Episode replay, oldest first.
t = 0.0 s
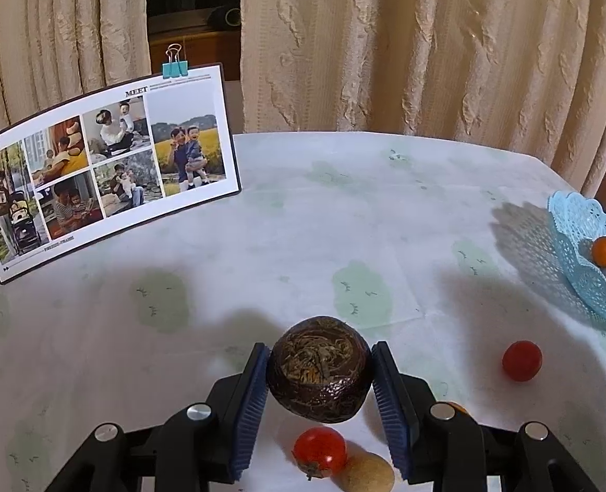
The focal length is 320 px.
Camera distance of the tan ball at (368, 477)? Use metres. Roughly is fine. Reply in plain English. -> The range from the camera to the tan ball at (368, 477) is 0.12 meters.
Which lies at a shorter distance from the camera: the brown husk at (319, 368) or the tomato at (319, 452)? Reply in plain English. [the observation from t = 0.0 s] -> The brown husk at (319, 368) and the tomato at (319, 452) differ in depth, and the closer of them is the brown husk.
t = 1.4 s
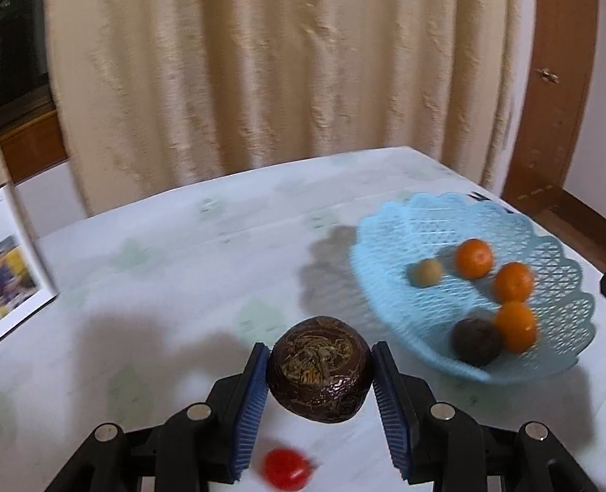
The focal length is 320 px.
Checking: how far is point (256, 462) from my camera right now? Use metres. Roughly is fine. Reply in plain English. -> The z-distance from the camera to point (256, 462) is 0.16 meters.
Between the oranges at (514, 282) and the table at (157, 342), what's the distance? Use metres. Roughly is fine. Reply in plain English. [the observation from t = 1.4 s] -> The real-world distance between the oranges at (514, 282) and the table at (157, 342) is approximately 0.31 meters.
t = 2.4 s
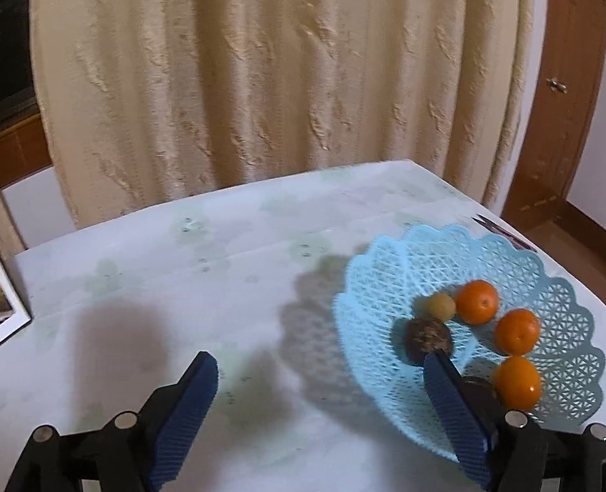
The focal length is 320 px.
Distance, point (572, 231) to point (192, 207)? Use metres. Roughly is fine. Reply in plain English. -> Going straight from point (572, 231) to point (192, 207) covers 2.52 meters.
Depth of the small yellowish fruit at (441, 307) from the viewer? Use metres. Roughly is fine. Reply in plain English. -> The range from the camera to the small yellowish fruit at (441, 307) is 0.24 meters.
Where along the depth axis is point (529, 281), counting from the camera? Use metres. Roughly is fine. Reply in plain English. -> From the viewpoint of this photo, point (529, 281) is 0.24 meters away.
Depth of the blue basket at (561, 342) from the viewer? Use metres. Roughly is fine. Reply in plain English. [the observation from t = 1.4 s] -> The distance between the lens and the blue basket at (561, 342) is 0.18 meters.
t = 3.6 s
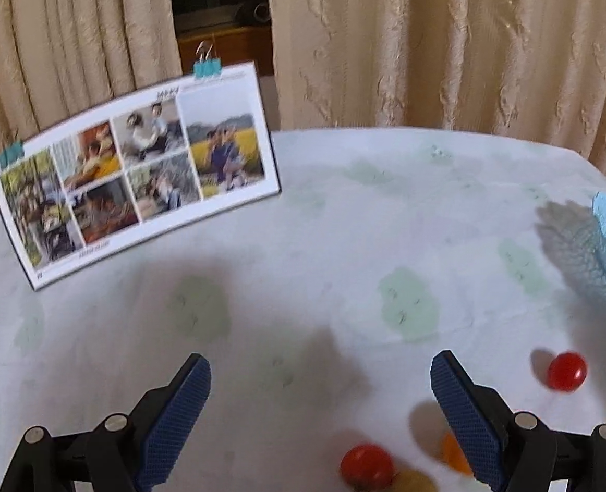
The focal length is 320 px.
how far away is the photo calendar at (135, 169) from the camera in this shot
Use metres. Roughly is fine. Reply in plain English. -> The distance from the camera to the photo calendar at (135, 169) is 0.27 meters.
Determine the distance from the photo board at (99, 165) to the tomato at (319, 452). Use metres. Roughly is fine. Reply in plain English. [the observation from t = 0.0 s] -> Measured point to point, the photo board at (99, 165) and the tomato at (319, 452) are 0.30 meters apart.
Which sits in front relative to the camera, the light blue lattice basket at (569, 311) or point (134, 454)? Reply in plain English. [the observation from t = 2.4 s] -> Between the light blue lattice basket at (569, 311) and point (134, 454), the one that comes first in depth is point (134, 454).
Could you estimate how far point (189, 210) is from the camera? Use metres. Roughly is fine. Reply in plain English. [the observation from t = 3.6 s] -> In camera coordinates, point (189, 210) has a depth of 0.30 meters.
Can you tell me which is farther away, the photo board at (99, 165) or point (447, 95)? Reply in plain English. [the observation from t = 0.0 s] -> Depth comparison of the photo board at (99, 165) and point (447, 95): the farther is point (447, 95).
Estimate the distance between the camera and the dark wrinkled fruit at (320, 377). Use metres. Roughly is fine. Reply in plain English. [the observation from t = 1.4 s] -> The camera is separated from the dark wrinkled fruit at (320, 377) by 0.10 meters.
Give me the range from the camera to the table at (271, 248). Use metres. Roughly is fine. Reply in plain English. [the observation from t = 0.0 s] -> The camera sees the table at (271, 248) at a depth of 0.27 meters.
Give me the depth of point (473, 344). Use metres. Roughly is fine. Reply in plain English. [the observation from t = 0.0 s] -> The camera sees point (473, 344) at a depth of 0.20 meters.
